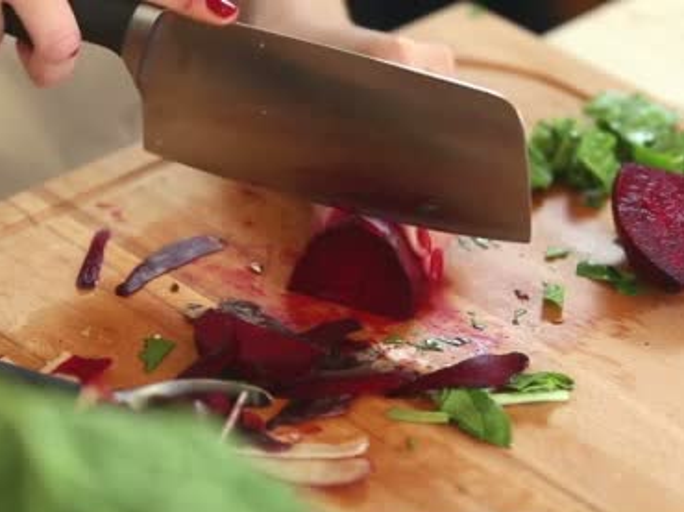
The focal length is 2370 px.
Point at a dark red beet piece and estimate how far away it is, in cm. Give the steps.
Position in the image: (363, 267)
Edge pixels: (305, 250), (429, 287)
Span in the image = √((429 - 305)² + (287 - 250)²) = 129 px
Actual span ≈ 6.5 cm
Distance = focal length × actual span / span in the image = 2370 × 6.5 / 129 = 119.4 cm
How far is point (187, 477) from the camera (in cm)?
79.1
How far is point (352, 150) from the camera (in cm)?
118.0
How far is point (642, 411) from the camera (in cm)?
112.6
